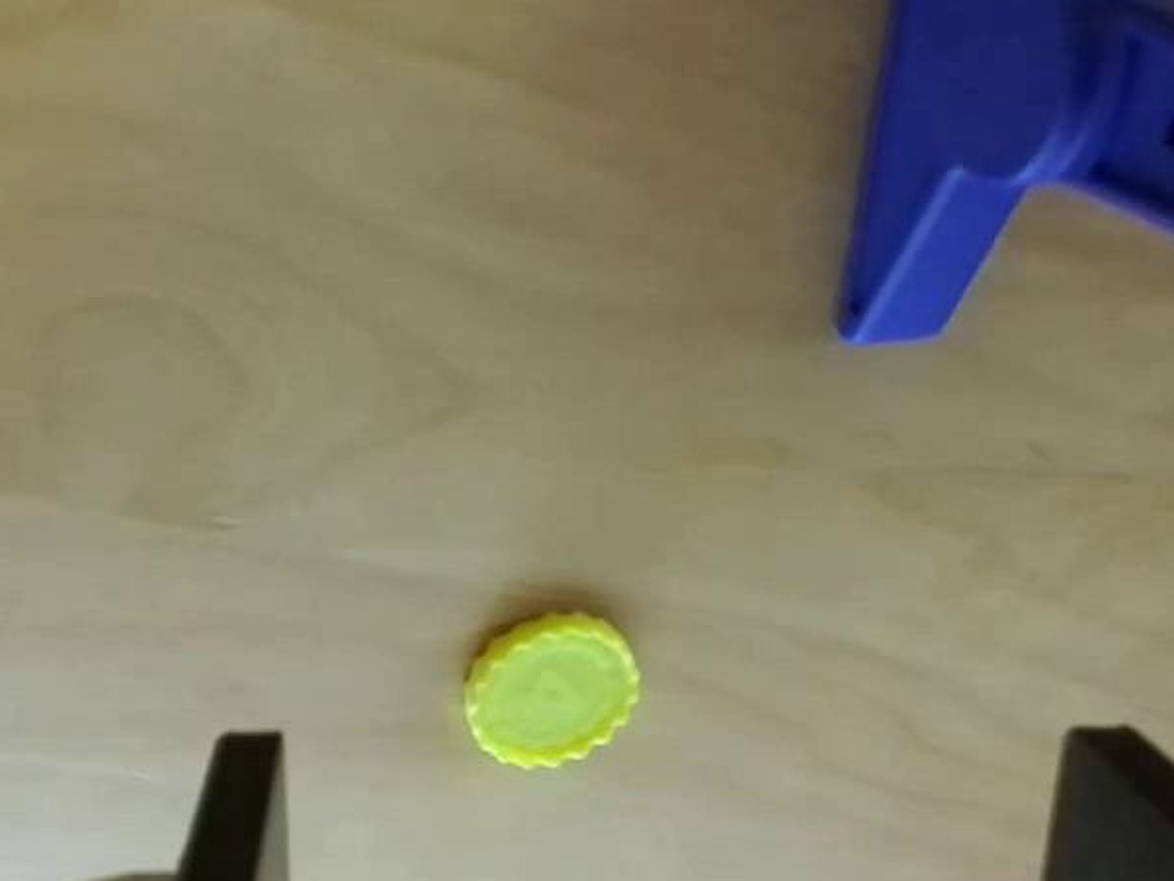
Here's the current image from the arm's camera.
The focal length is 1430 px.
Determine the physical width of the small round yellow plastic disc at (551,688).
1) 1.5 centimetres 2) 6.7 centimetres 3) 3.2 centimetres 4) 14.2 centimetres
3
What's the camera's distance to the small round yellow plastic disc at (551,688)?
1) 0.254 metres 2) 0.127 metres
1
